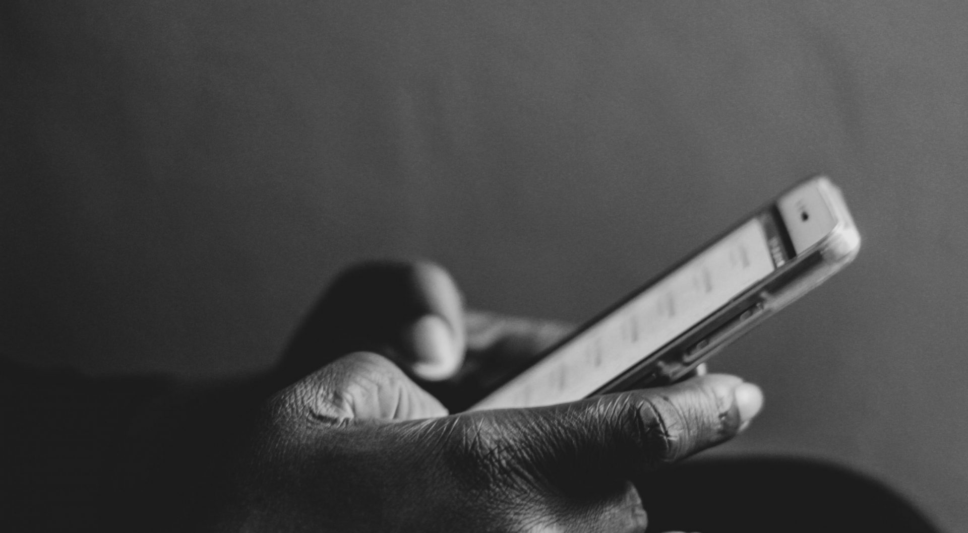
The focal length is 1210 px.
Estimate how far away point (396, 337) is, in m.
0.390
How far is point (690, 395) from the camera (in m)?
0.280
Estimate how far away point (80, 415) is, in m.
0.416
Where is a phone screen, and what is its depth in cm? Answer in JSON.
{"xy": [648, 319], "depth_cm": 33.1}
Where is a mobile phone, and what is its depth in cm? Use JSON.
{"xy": [695, 304], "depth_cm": 31.3}
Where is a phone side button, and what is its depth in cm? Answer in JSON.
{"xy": [719, 334], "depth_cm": 30.1}
